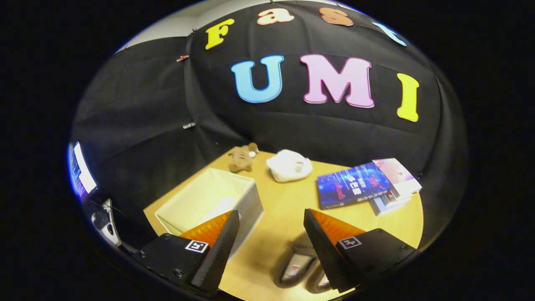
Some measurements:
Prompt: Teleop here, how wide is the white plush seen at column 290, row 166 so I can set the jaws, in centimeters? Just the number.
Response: 15.1

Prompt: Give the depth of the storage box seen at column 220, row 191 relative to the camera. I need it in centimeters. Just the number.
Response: 48.7

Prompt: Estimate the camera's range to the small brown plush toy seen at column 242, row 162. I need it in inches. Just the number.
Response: 27.0

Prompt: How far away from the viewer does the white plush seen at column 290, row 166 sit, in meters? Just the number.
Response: 0.535

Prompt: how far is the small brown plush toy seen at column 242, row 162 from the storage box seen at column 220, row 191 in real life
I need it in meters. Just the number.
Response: 0.238

